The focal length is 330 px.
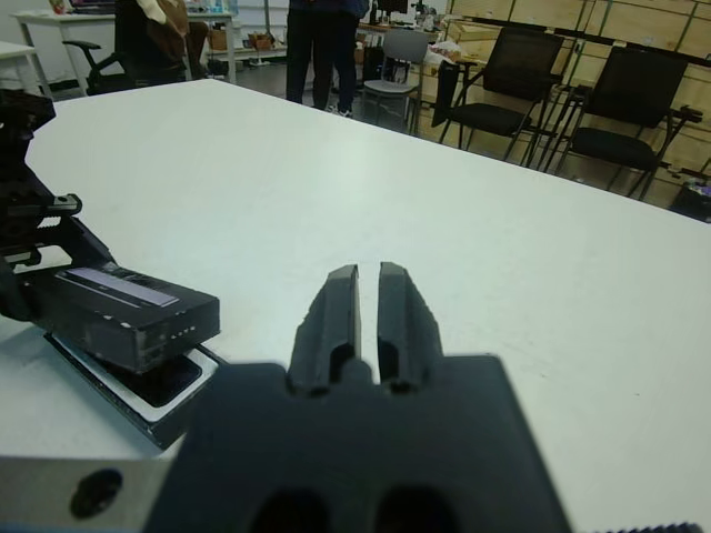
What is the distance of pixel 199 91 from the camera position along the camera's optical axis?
71.2cm

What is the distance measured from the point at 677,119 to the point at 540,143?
700mm

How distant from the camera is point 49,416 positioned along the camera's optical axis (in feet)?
0.581

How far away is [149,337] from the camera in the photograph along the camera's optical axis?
6.29 inches

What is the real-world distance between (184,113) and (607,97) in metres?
2.227

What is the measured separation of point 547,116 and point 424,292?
7.704 feet

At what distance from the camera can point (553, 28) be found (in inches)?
82.16

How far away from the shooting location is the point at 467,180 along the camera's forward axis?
466 mm

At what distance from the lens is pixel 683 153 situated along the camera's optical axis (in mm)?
1860

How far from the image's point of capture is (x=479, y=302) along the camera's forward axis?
0.278 metres

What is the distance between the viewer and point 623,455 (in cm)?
18.9

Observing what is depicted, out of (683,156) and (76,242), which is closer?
(76,242)

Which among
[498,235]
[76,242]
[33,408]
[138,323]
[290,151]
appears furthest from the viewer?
[290,151]

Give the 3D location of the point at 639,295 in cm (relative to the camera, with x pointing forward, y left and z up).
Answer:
(30.2, -25.1, -1.0)

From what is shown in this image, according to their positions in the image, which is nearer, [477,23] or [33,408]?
[33,408]

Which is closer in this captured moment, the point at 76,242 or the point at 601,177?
the point at 76,242

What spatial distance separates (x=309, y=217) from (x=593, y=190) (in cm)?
41.4

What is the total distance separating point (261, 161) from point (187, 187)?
0.111 m

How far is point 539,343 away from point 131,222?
38.4cm

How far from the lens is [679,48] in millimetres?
1685

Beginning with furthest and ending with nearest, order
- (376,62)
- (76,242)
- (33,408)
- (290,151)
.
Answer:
(376,62) > (290,151) > (76,242) > (33,408)

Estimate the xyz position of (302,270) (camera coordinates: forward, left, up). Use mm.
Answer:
(290, 56, 13)

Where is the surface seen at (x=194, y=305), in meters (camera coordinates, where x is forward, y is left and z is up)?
(0.181, 0.094, -0.011)
